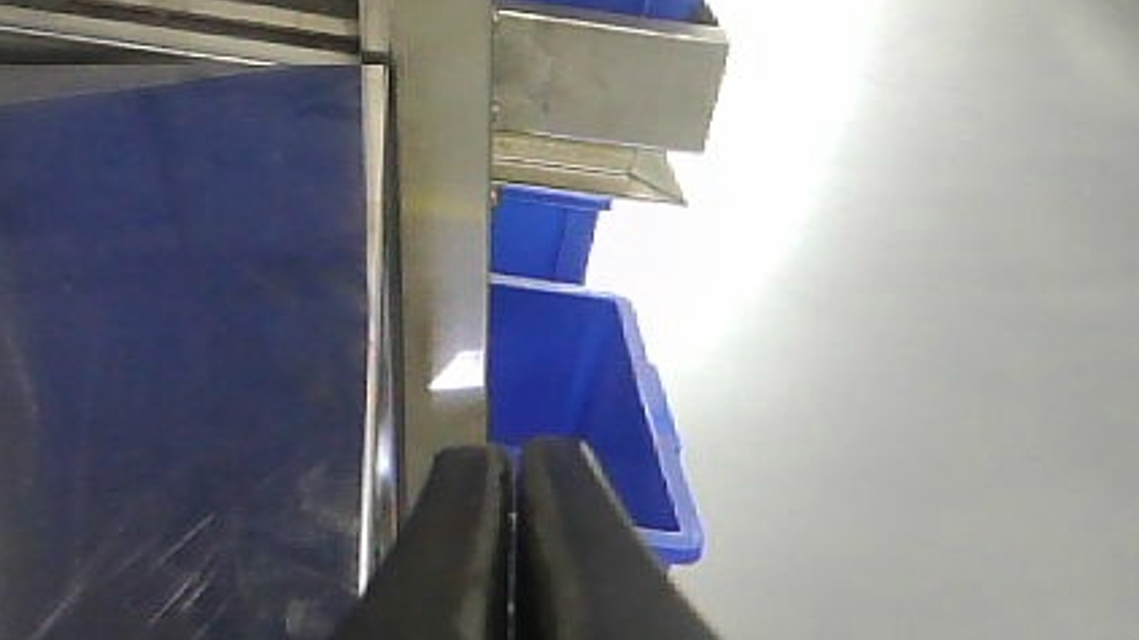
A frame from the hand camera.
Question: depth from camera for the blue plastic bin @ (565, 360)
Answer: 121.3 centimetres

